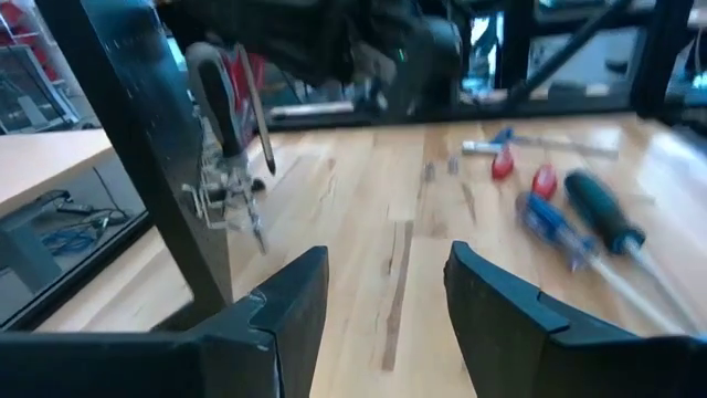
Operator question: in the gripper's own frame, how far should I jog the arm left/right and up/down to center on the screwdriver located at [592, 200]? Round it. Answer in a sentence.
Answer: To center the screwdriver located at [592, 200] on the tool axis, the gripper moves 23 centimeters to the right and 7 centimeters down.
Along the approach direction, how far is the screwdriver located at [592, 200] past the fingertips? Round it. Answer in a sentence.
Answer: In the pointing direction, the distance still to close between the jaws and the screwdriver located at [592, 200] is 25 centimeters.
